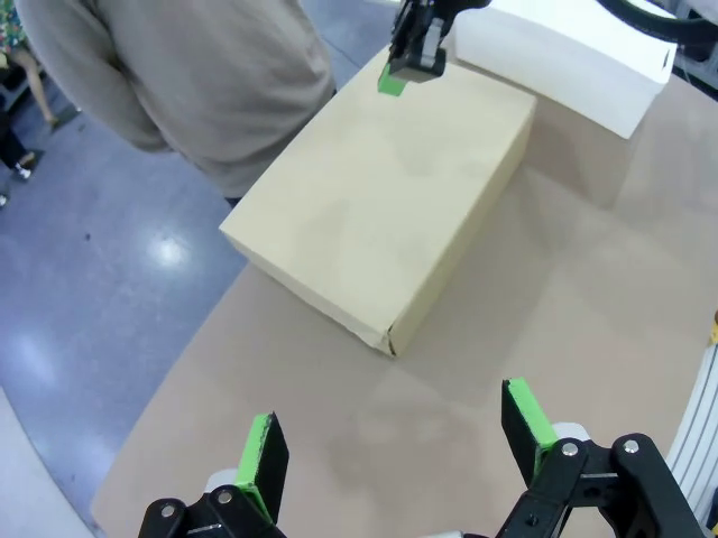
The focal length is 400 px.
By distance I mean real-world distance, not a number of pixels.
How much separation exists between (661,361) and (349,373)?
39.4 cm

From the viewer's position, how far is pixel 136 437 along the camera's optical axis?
18.30 inches

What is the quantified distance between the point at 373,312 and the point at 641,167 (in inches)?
19.31

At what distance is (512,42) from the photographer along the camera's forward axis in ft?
1.678

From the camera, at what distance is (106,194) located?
177.2cm

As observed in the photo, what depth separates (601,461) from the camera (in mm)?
84

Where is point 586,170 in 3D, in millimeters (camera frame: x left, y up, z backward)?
(-320, 176, -516)

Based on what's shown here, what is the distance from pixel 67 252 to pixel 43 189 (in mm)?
688

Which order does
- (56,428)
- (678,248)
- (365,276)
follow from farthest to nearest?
(56,428) > (678,248) > (365,276)

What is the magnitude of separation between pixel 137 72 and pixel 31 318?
190.7 centimetres

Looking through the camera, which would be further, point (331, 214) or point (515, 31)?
point (515, 31)

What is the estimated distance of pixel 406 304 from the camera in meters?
0.359

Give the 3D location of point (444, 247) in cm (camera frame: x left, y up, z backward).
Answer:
(-7.3, 4.2, -37.4)

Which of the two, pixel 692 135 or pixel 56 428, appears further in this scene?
pixel 56 428

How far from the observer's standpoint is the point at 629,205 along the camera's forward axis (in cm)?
48.9

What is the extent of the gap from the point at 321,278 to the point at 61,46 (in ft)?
1.381

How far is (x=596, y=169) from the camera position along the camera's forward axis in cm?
51.4

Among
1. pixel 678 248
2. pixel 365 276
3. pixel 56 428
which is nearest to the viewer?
pixel 365 276

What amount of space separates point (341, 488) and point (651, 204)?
1.868 feet

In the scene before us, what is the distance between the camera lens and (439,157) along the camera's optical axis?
40.7 cm

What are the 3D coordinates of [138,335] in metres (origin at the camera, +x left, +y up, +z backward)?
(0.934, -0.182, -1.475)

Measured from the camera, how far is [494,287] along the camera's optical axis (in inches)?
18.72
